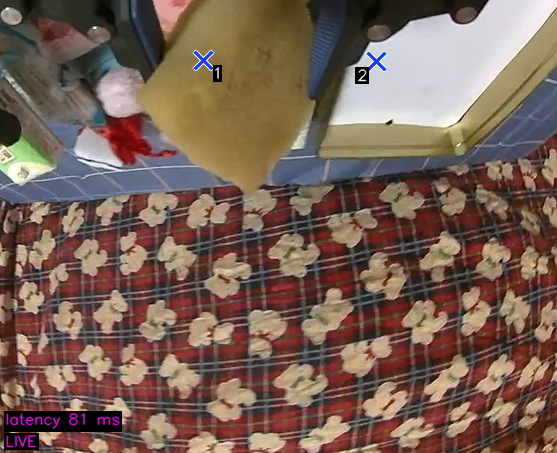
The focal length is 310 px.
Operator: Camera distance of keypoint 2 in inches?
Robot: 8.9
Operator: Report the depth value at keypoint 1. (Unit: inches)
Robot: 3.1
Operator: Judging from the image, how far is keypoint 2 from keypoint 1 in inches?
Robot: 8.0
